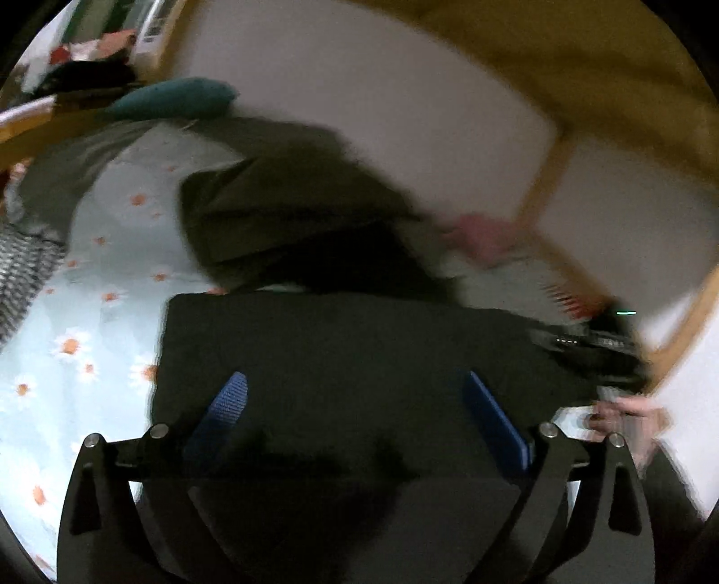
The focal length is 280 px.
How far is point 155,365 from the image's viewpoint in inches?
9.70

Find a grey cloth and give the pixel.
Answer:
[59,189]

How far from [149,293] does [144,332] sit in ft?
0.253

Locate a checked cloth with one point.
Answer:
(22, 269)

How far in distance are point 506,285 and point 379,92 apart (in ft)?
2.988

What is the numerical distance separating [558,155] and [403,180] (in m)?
0.955

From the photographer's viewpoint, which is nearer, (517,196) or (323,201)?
(323,201)

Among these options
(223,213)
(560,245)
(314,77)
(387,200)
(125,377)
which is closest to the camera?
(125,377)

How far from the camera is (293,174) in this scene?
0.406 meters

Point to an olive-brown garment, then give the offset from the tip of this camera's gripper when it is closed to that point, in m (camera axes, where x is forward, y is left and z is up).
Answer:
(279, 210), offset (0.243, 0.111, 0.164)

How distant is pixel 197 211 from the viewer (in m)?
0.356

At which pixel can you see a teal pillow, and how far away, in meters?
(175, 96), 0.453 meters

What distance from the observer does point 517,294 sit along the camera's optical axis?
0.891 meters

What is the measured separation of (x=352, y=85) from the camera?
831 millimetres

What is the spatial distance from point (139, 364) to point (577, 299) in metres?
1.192

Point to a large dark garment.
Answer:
[351,341]

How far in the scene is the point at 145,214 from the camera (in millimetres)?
321

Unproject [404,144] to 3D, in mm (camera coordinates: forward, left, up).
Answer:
(1020, -205, 659)

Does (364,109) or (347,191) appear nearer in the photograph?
(347,191)

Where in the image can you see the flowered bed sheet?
(90, 314)

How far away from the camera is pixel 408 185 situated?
113.1 centimetres

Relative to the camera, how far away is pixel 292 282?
39.5 centimetres

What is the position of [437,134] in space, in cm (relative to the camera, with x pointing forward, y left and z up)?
(100.5, -35.9, 72.5)
